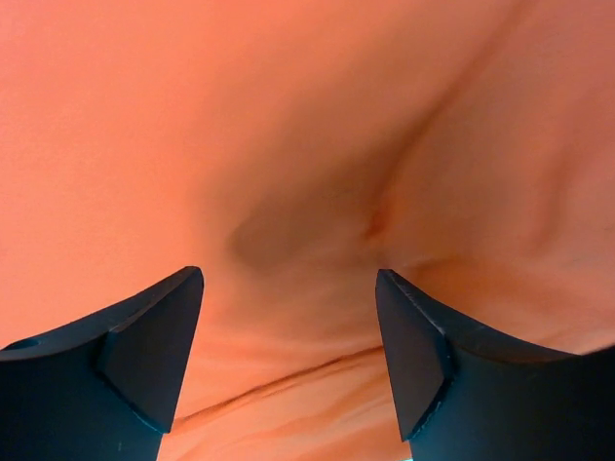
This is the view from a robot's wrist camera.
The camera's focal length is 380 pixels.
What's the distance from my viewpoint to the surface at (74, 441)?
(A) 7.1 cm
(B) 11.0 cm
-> (A) 7.1 cm
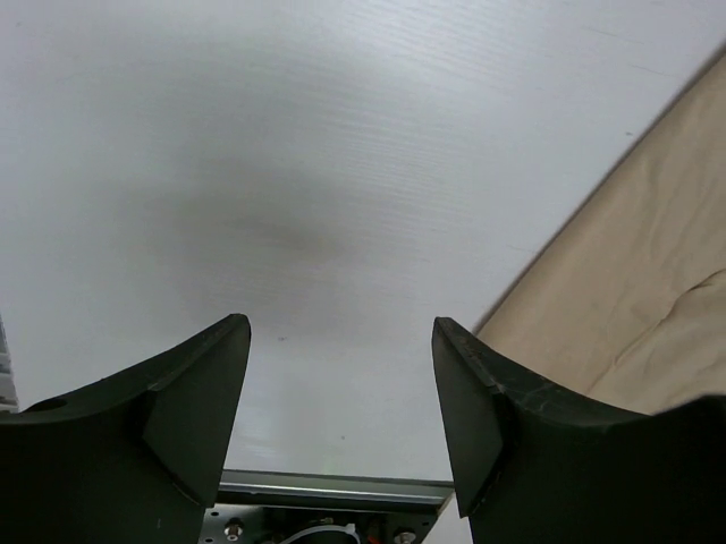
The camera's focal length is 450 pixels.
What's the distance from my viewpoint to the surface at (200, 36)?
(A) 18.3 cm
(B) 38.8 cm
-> (A) 18.3 cm
